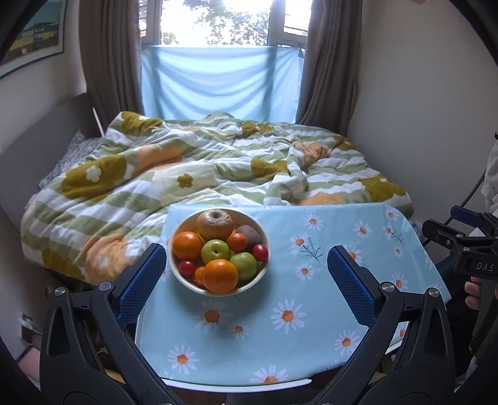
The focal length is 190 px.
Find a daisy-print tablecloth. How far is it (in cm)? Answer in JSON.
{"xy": [279, 340], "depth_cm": 24.6}
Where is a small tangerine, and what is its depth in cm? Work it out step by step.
Pixel: (237, 242)
Edges: (233, 233), (242, 251)
Span in the image = √((242 − 233)² + (251 − 233)²) = 20 px
True span ≈ 3.6 cm
Distance from the camera = focal length × true span ÷ span in the image = 190 × 3.6 ÷ 20 = 34.2 cm
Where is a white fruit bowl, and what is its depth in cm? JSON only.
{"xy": [220, 294], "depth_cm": 27.4}
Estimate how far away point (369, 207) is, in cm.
50.3
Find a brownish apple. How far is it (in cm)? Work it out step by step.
Pixel: (215, 223)
Edges: (197, 226), (233, 223)
Span in the image = √((233 − 197)² + (226 − 223)²) = 36 px
True span ≈ 6.9 cm
Distance from the camera = focal length × true span ÷ span in the image = 190 × 6.9 ÷ 36 = 36.4 cm
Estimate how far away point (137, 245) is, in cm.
54.9
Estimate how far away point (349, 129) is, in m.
1.402
